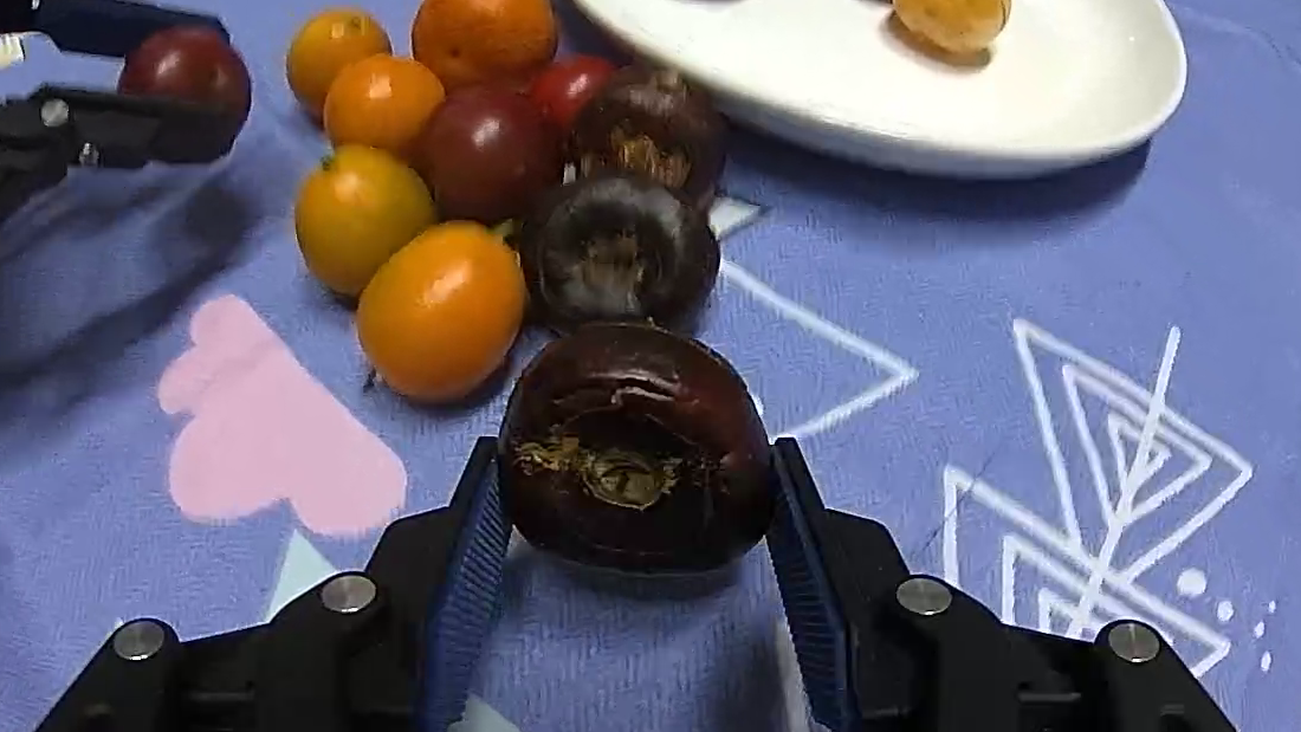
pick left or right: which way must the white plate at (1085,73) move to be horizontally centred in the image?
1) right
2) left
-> 2) left
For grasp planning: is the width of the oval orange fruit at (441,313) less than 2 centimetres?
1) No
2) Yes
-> 1) No
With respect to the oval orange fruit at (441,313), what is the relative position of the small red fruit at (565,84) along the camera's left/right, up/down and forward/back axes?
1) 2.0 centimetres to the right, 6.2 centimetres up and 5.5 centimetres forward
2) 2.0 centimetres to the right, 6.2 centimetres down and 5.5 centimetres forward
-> 1) 2.0 centimetres to the right, 6.2 centimetres up and 5.5 centimetres forward
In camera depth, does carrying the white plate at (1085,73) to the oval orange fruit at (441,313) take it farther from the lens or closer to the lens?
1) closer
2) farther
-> 1) closer
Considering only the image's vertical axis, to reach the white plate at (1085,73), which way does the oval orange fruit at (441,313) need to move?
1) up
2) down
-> 1) up
